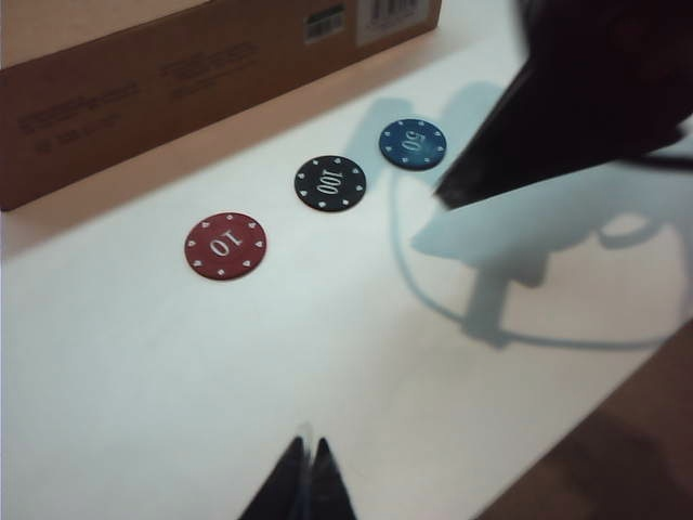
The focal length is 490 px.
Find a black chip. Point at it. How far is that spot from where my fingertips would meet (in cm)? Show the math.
Where the fingertips would meet: at (307, 458), depth ≈ 9.5 cm
Black chip: at (330, 182), depth ≈ 26.3 cm
Forward = object depth − fingertip depth = 26.3 − 9.5 = 16.8 cm
Right of the fingertips ≈ -0.4 cm
Down from the fingertips ≈ -8.0 cm
Straight-line distance = √(forward² + right² + down²) = √(16.8² + (-0.4)² + (-8.0)²) = 18.6 cm
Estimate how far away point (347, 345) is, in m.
0.213
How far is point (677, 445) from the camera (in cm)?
19.5
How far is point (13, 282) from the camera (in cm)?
22.3
